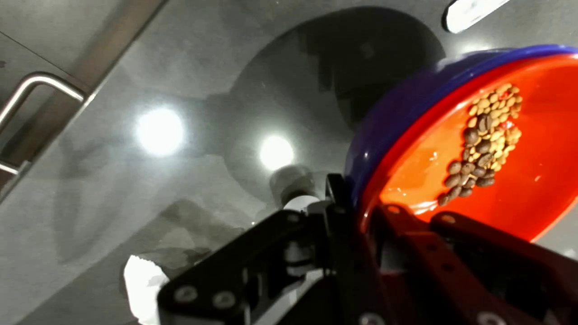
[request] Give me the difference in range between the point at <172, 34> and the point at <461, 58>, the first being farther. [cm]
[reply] About 3.4 centimetres.
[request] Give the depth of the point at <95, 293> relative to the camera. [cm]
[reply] About 25.8 centimetres.
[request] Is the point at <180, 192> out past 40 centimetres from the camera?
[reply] No.
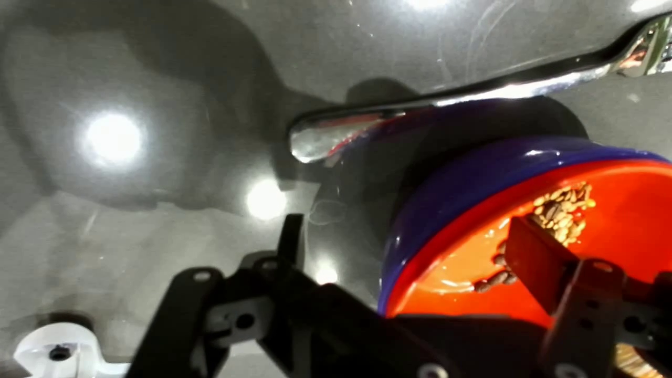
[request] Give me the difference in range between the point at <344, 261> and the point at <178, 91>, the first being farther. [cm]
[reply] About 7.1 centimetres.
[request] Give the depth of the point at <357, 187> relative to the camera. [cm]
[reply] About 17.6 centimetres.
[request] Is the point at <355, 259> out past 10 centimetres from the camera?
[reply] Yes.
